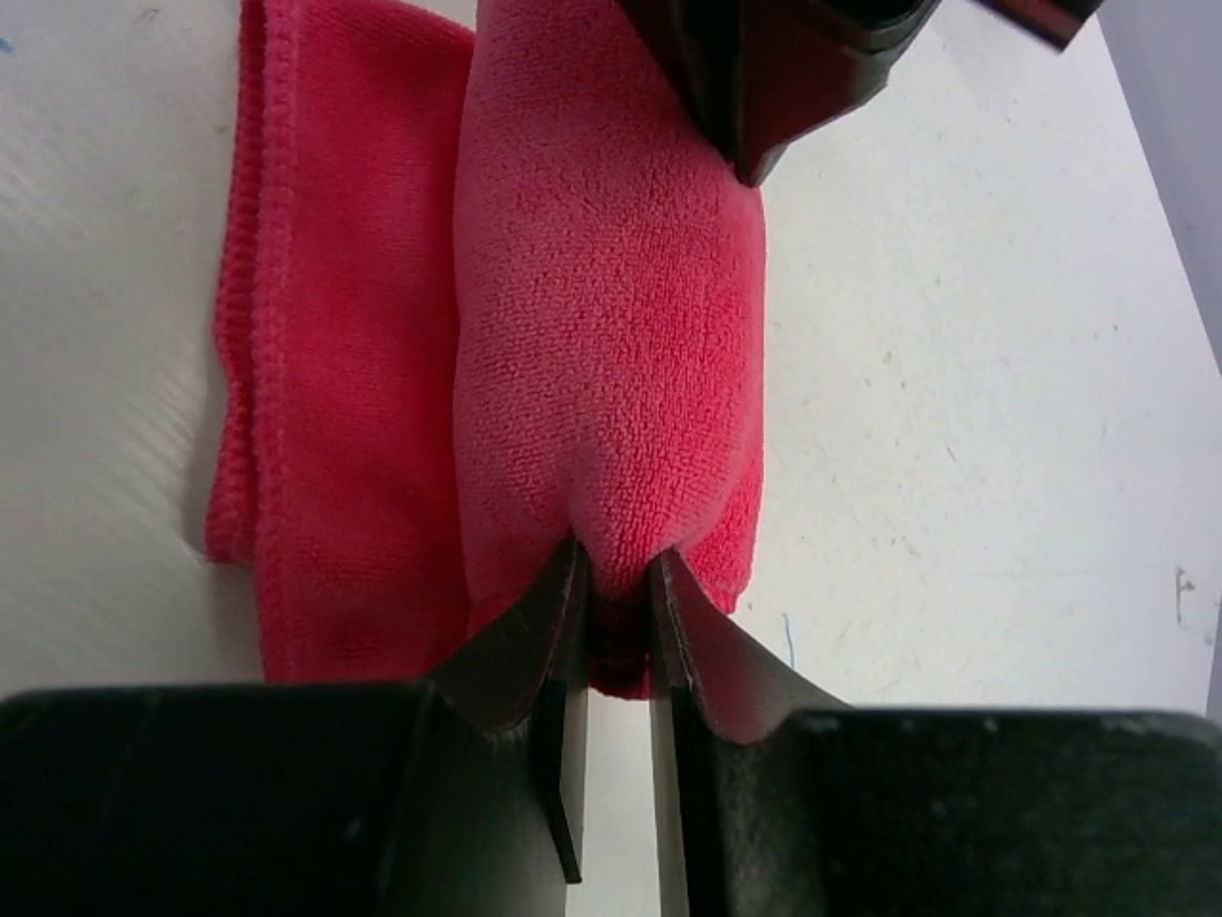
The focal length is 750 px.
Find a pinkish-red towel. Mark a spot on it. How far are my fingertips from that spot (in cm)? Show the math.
Where the fingertips would meet: at (619, 561), depth ≈ 14.9 cm
Pinkish-red towel: at (596, 239), depth ≈ 14.3 cm
Forward = object depth − fingertip depth = 14.3 − 14.9 = -0.6 cm
Right of the fingertips ≈ -0.4 cm
Down from the fingertips ≈ -6.2 cm
Straight-line distance = √(forward² + right² + down²) = √((-0.6)² + (-0.4)² + (-6.2)²) = 6.2 cm
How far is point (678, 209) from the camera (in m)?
0.146
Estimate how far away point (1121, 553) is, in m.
0.479
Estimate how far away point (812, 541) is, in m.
0.274
